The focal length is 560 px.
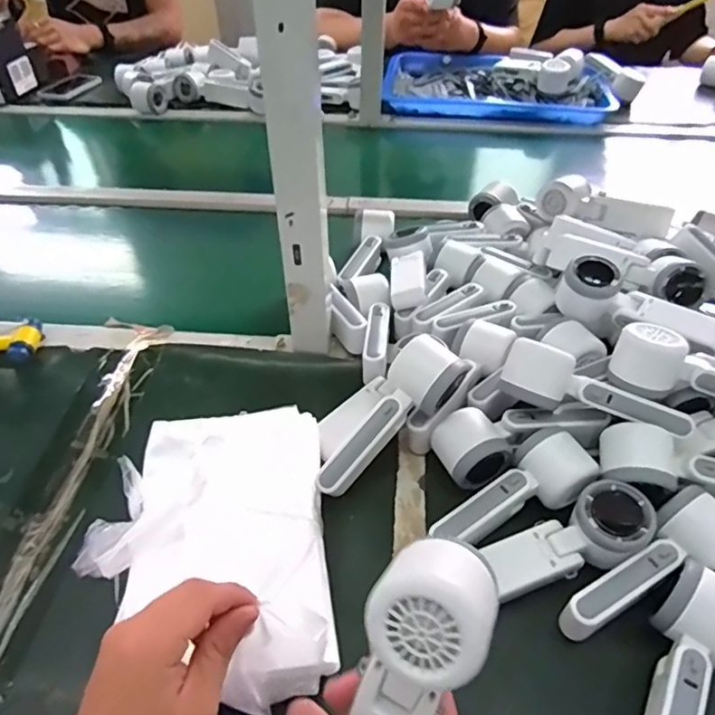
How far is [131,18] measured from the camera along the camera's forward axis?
148.7 cm

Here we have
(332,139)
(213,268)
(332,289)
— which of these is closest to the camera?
(332,289)

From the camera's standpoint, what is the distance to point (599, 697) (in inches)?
15.77

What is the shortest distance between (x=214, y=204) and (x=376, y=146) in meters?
0.426

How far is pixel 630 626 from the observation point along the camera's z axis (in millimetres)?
425

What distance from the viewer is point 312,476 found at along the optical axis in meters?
0.477

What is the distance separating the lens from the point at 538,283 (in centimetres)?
65.9

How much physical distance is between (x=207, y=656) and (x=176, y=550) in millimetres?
114

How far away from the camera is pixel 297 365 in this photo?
60.3 centimetres

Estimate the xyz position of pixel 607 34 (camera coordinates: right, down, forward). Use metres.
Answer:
(0.632, -0.814, 1.411)

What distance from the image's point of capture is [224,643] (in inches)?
12.21

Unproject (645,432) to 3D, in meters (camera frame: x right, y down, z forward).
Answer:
(0.248, 0.064, 0.481)

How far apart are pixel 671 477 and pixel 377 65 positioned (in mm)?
929

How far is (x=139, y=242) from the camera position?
6.133 ft

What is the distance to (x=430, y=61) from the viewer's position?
1327mm

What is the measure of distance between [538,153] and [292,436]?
975mm

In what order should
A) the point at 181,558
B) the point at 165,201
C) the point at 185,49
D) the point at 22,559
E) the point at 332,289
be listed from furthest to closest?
the point at 185,49
the point at 165,201
the point at 332,289
the point at 22,559
the point at 181,558

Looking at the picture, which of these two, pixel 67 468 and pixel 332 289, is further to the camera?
pixel 332 289

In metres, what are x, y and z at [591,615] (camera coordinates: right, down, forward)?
(0.167, 0.184, 0.397)

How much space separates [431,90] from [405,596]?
1164 mm

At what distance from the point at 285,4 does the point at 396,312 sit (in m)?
0.329

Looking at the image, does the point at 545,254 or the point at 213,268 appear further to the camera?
the point at 213,268

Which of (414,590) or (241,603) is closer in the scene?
(414,590)
